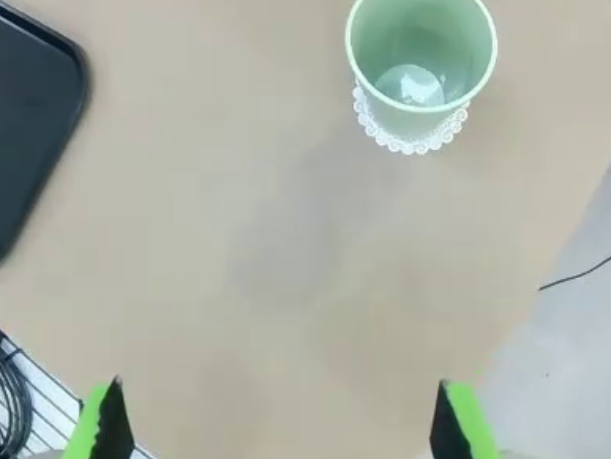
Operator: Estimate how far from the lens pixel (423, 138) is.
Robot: about 44.7 cm
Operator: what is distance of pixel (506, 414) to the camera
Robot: about 130.1 cm
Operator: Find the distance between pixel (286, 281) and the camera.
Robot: about 48.2 cm
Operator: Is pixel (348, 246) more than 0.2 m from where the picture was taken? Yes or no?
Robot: yes
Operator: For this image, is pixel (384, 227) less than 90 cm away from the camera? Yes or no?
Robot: yes
